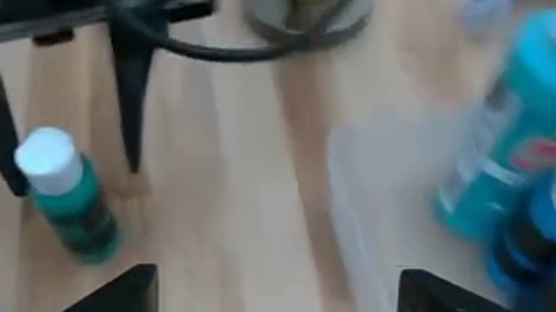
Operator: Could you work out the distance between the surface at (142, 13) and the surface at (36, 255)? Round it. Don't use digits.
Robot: Sixteen centimetres
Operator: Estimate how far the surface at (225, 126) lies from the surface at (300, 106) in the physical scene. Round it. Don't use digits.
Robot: Five centimetres
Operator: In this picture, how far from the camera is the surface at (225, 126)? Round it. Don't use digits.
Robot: Thirty-nine centimetres
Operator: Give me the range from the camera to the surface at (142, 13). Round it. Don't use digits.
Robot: Twenty-eight centimetres
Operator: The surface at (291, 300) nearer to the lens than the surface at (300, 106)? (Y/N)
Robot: Y
